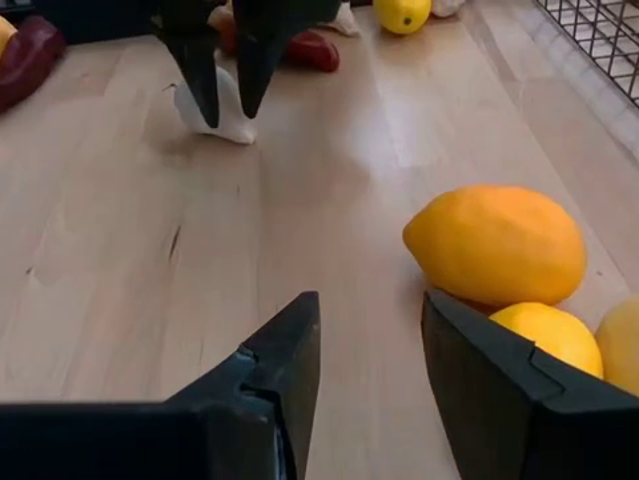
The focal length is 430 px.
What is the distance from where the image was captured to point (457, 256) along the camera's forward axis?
18.7 centimetres

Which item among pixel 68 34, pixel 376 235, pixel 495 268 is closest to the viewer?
pixel 495 268

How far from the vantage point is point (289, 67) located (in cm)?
37.9

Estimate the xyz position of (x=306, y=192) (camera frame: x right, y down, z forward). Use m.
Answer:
(-0.008, -0.030, 0.276)

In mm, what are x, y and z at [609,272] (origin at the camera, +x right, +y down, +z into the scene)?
(148, 17, 217)

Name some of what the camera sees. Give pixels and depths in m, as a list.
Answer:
- orange fruit (495, 246): 0.180 m

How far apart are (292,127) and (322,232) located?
0.107 metres

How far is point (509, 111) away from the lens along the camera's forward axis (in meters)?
0.309

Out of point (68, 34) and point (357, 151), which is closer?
point (357, 151)

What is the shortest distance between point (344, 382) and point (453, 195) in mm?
99

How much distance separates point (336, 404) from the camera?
190 mm

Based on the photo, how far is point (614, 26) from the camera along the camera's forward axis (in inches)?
14.32

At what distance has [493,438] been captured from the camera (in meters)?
0.068

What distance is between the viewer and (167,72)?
39.5 cm

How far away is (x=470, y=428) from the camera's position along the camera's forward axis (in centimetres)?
7.7

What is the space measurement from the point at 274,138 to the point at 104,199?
0.124 meters

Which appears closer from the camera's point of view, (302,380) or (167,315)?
(302,380)

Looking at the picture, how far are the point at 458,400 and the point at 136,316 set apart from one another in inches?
7.61
